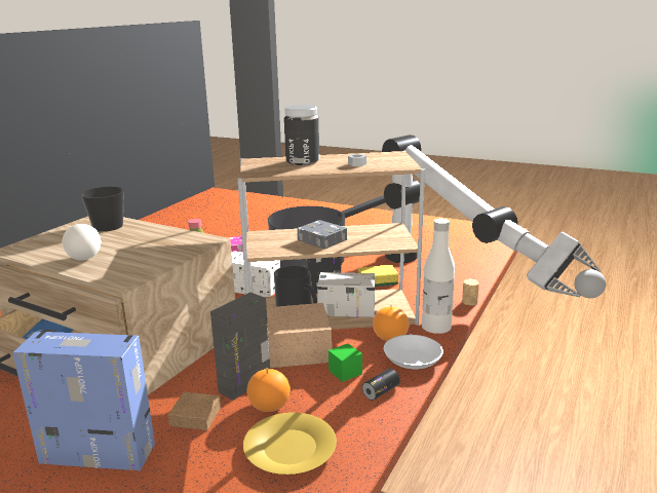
(1) How far back from the lens is pixel (x=150, y=192)? Tell me briefly.
Solution: Close to 6.6 ft.
(2) What's the camera depth reading for the jar at (x=302, y=135)? Tell me briefly.
Solution: Approximately 3.9 ft.
(3) Compute the depth of pixel (x=120, y=389) in camera coordinates. Tell me briefly.
Solution: Depth: 2.8 ft.
(4) How far back from the lens is the ball at (x=81, y=241)? Tell me briefly.
Solution: Around 3.6 ft.
